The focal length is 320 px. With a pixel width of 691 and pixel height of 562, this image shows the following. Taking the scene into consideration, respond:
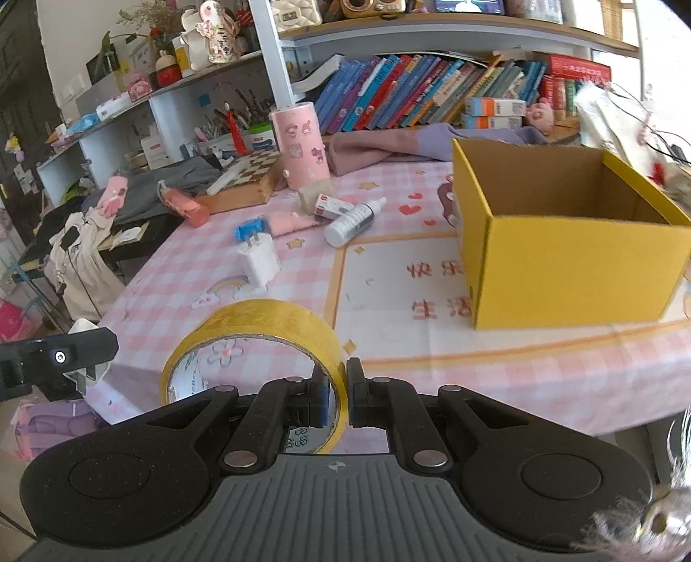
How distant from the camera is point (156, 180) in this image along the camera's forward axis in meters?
0.703

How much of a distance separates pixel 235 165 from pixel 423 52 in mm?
506

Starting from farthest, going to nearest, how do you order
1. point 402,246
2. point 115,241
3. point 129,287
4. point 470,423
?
1. point 115,241
2. point 129,287
3. point 402,246
4. point 470,423

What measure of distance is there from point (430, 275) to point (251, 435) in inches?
12.08

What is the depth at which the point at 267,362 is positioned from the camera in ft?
0.957

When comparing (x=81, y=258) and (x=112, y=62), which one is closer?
(x=81, y=258)

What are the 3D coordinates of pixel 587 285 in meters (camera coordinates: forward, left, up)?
(0.211, -0.213, 0.002)

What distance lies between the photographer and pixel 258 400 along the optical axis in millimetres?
85

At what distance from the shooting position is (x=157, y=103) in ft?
2.359

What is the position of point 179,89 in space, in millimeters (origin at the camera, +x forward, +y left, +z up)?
(797, 494, 631)

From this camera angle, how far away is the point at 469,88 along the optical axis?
2.001ft

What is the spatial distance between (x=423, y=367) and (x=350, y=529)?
0.231m

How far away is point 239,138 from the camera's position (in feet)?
2.332

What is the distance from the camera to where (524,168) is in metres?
0.347

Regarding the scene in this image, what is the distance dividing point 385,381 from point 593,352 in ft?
0.818

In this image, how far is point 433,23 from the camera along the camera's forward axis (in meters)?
0.526

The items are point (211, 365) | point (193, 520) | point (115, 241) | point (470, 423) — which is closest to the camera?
point (193, 520)

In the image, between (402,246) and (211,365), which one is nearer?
(211,365)

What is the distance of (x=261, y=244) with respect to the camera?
14.33 inches

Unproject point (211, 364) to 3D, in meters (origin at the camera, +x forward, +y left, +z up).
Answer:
(0.300, 0.123, -0.076)

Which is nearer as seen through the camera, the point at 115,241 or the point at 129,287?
the point at 129,287

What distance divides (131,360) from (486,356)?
0.379 meters

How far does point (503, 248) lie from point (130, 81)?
3.402ft
